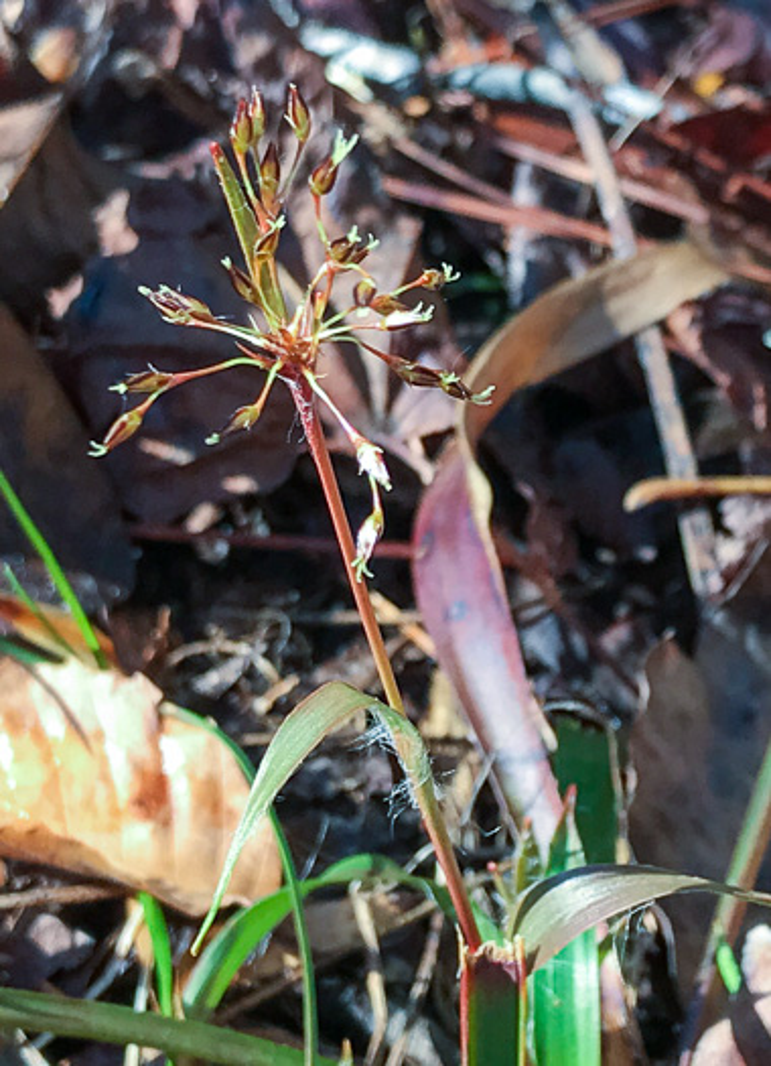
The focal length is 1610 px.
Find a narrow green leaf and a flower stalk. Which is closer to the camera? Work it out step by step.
Narrow green leaf: at (276, 912), depth: about 16.0 cm
Flower stalk: at (299, 360), depth: about 12.0 cm
Comparison: 12.0 < 16.0
Answer: flower stalk
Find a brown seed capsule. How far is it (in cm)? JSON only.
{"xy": [177, 305], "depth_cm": 12.2}
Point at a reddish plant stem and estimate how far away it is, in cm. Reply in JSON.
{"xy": [380, 652], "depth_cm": 13.1}
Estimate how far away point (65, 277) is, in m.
0.219
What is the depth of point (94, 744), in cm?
17.6
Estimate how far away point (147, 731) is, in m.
0.176
